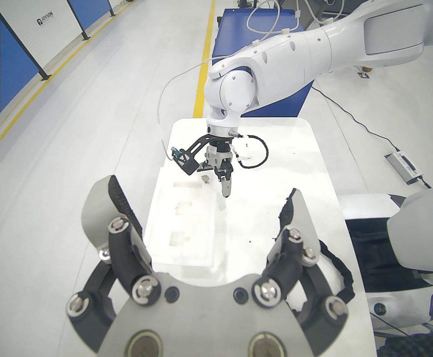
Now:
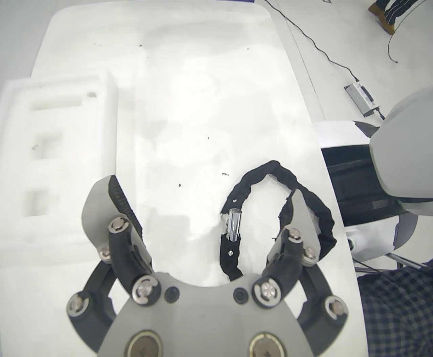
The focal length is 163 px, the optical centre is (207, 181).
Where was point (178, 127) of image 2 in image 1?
[251, 204]
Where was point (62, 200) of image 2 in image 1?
[191, 240]
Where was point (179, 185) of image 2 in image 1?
[249, 241]
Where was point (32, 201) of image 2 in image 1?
[174, 238]
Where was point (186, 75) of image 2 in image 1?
[256, 171]
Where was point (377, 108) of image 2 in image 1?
[420, 176]
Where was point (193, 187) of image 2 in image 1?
[259, 242]
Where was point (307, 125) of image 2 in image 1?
[336, 208]
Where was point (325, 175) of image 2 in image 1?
[349, 246]
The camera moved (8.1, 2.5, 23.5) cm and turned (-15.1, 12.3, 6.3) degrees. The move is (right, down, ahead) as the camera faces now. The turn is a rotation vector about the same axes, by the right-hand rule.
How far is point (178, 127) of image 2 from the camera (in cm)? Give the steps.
Same point in image 1: (251, 204)
Lens distortion: small
With the camera's turn undone = (251, 204) rotated by (15.1, -12.3, -6.3) degrees = (215, 158)
Parallax in x = 215 - 178 = 37 px
Pixels from centre = 215 - 207 = 8 px
Depth = (focal length · move right - pixels from centre · move ahead) / parallax = (163 · 8.1 - 8 · 23.5) / 37 = (1320.3 - 188) / 37 = 1132.3 / 37 = 30.6 cm
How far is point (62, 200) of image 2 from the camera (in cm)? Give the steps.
Same point in image 1: (191, 240)
Lens distortion: too large to triangulate
Estimated depth ≈ 22.8 cm
